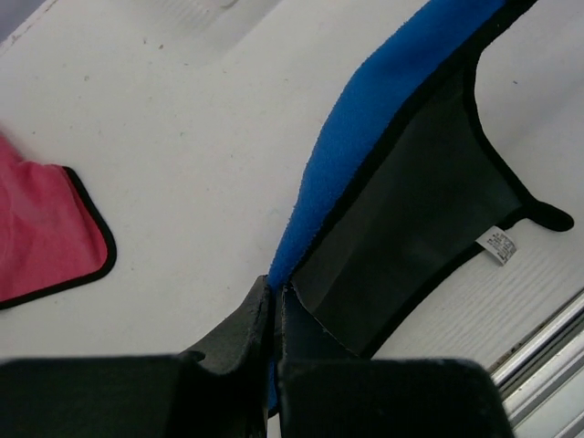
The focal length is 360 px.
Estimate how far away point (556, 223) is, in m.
0.299
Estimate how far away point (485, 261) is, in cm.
30.7
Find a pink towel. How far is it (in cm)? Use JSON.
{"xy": [57, 246], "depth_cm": 40.3}
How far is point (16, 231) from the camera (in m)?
0.416
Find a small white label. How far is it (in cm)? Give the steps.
Location: (495, 241)
Opposite edges: (486, 232), (511, 256)
Size in the image = √((511 − 486)² + (256 − 232)²) = 35 px
True size ≈ 2.9 cm
Depth = focal length × true size / size in the image = 360 × 2.9 / 35 = 29.8 cm
